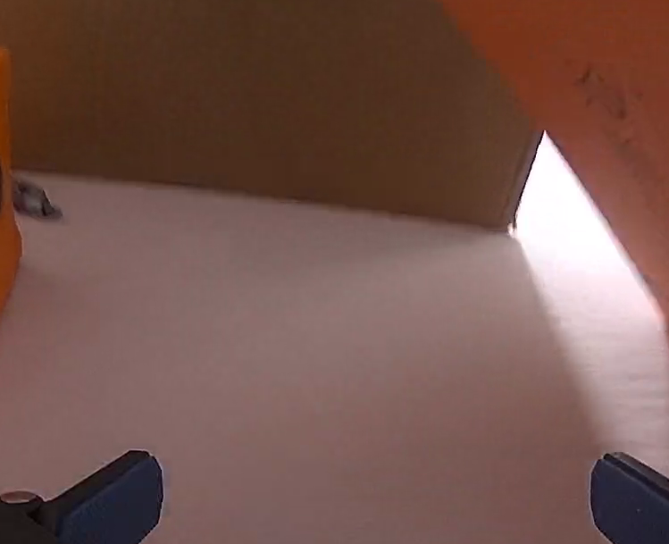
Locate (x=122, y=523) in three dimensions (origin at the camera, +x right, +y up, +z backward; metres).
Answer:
(-0.041, -0.048, -0.118)

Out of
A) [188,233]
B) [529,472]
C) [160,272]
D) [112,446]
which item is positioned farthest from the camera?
[188,233]

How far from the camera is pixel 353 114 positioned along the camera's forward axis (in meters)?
0.383

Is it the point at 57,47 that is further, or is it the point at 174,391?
the point at 57,47

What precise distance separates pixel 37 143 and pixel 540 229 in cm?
33.9

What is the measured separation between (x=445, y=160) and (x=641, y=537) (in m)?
0.316

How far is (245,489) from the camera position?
0.671 feet

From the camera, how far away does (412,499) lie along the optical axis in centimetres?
21.3

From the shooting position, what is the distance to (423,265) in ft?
1.214

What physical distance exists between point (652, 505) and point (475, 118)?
31.3 cm

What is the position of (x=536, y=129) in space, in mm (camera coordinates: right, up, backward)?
(124, 89, -395)

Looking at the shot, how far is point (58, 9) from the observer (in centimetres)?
33.0

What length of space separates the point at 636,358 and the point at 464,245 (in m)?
0.129

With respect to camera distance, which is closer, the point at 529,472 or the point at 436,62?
the point at 529,472

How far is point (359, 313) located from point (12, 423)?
6.49 inches

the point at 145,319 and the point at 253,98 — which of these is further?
the point at 253,98

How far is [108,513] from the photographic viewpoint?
0.113m

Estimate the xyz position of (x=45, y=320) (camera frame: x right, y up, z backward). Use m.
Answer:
(-0.120, -0.019, -0.261)

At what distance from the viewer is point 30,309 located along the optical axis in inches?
10.42

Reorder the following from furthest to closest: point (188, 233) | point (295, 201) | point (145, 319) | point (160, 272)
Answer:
point (295, 201), point (188, 233), point (160, 272), point (145, 319)

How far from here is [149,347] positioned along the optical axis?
0.260 m

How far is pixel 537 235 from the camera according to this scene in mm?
445

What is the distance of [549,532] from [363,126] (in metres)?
0.256
